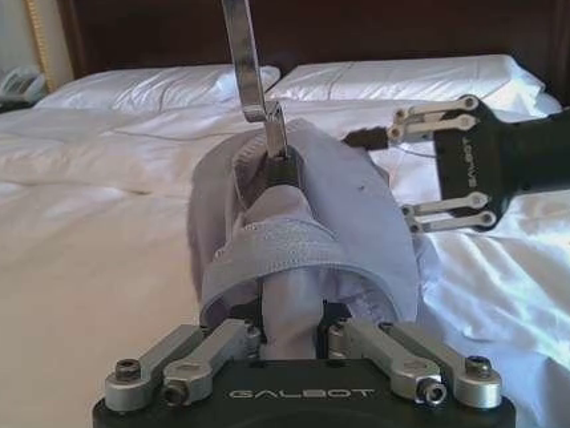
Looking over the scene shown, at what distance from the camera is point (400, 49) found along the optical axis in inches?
68.25

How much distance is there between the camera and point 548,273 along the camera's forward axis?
63.1 centimetres

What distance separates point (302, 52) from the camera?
1.855m

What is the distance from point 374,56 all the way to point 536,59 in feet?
1.622

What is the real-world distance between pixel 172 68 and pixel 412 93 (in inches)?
40.10

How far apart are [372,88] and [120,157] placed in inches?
26.88

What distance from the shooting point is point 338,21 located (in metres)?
1.763

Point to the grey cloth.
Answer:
(320, 213)

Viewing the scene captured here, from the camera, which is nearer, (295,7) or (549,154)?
(549,154)

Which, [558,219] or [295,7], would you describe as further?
[295,7]

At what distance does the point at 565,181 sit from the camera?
385 millimetres

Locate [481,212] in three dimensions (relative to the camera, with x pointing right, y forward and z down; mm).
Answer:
(143, 388, -2)

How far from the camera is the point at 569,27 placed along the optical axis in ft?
4.981

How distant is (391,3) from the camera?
1.680 metres

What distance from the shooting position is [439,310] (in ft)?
1.937

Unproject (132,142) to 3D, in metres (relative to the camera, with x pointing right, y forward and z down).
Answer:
(-0.324, 1.088, -0.151)

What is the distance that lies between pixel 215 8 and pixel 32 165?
3.533 ft

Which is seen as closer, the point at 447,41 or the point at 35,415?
the point at 35,415
